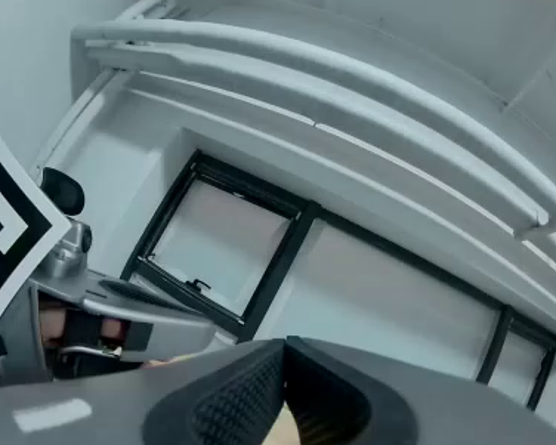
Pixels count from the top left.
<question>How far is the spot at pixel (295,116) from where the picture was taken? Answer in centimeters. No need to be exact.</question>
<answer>It's 105cm away.</answer>
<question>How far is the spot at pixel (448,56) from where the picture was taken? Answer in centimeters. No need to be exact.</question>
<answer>It's 121cm away.</answer>
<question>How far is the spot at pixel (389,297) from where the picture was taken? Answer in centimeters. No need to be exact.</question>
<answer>It's 127cm away.</answer>
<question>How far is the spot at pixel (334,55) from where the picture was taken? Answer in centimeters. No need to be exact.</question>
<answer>It's 67cm away.</answer>
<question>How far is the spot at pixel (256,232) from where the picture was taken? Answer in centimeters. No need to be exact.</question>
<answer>It's 138cm away.</answer>
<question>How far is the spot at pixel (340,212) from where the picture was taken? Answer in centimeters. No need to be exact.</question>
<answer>It's 127cm away.</answer>
